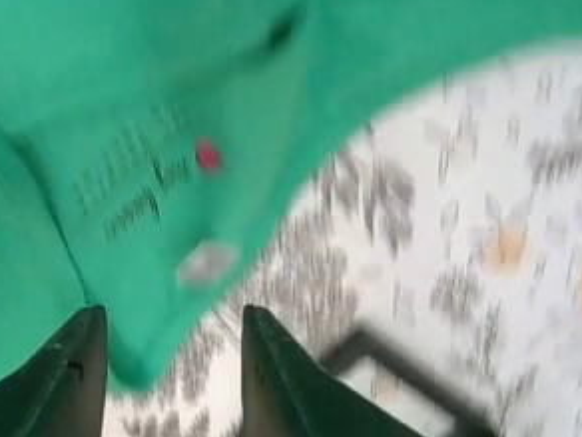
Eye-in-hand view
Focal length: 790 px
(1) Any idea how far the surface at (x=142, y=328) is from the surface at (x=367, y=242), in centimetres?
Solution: Around 8.2 cm.
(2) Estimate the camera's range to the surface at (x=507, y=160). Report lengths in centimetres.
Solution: Around 25.9 cm.
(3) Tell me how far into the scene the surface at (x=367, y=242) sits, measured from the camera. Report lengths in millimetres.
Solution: Around 266 mm.
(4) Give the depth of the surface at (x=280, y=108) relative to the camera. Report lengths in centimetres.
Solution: Around 22.7 cm.
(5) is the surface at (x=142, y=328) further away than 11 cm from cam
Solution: Yep.
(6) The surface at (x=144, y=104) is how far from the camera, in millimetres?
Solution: Around 231 mm.
